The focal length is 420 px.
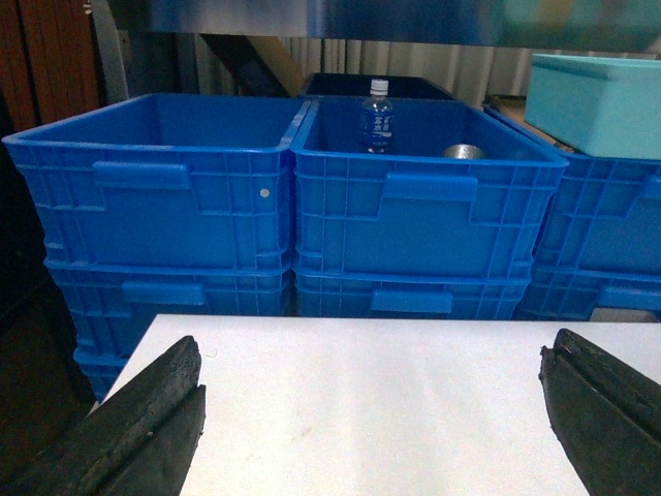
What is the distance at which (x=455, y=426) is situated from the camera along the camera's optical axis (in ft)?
1.31

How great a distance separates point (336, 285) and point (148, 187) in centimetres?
24.9

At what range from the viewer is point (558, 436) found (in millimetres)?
98

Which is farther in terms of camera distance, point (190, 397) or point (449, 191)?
point (449, 191)

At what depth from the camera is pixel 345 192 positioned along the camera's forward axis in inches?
18.78

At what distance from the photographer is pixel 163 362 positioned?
88 mm

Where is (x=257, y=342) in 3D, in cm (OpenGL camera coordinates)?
(-9.6, -9.9, -48.9)

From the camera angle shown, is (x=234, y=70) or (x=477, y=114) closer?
(x=477, y=114)

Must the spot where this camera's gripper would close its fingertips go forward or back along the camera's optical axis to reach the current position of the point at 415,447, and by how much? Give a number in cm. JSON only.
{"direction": "forward", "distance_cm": 27.7}

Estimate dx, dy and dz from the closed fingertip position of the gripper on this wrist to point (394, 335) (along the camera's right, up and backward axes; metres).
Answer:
(0.057, -0.072, -0.411)

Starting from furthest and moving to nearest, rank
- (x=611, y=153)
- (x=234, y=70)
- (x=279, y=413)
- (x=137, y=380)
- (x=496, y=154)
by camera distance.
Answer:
(x=234, y=70) → (x=496, y=154) → (x=611, y=153) → (x=279, y=413) → (x=137, y=380)

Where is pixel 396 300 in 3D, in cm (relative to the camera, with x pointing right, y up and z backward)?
(7.2, -5.4, -53.6)

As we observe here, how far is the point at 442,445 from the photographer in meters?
0.38

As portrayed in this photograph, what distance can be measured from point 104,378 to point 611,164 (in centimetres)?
73.6

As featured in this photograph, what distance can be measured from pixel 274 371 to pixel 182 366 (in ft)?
1.24

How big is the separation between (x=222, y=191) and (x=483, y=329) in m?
0.36

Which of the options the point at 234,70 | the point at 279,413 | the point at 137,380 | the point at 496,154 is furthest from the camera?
the point at 234,70

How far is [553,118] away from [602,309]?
28.2 cm

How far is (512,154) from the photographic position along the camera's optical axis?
59.7 cm

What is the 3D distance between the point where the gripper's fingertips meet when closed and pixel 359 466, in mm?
303

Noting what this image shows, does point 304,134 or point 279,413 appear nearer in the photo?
point 279,413

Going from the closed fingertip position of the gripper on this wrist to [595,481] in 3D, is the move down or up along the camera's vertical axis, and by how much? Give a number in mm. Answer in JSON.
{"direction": "down", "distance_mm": 22}

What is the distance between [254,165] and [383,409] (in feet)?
0.95

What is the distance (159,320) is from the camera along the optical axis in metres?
0.52

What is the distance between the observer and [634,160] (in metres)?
0.49

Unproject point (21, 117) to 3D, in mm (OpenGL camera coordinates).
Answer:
(-600, 267, -781)

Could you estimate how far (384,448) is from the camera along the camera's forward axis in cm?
37.5
